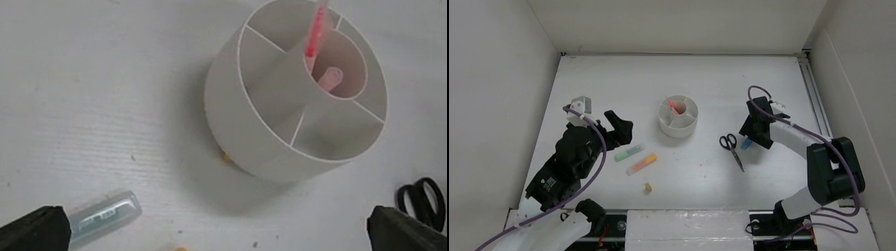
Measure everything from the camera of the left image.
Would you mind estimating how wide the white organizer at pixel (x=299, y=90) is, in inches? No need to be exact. Maybe 6 inches.
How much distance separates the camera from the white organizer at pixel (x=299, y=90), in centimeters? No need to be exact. The depth is 39 centimeters.
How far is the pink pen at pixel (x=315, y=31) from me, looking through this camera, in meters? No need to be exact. It's roughly 0.37 meters from the lens.
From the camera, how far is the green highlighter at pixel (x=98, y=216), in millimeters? Approximately 385 millimeters.
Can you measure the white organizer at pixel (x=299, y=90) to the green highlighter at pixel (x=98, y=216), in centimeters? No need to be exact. The distance is about 18 centimeters.
